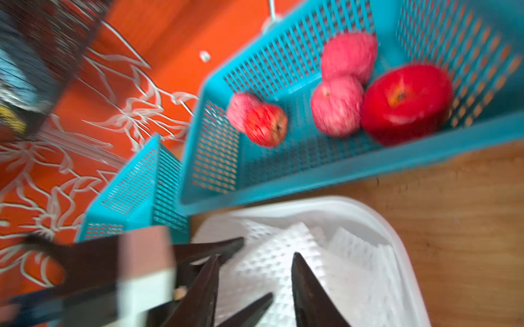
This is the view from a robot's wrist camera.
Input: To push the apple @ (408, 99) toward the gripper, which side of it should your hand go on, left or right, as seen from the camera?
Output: right
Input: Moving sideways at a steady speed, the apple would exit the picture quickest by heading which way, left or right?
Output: right
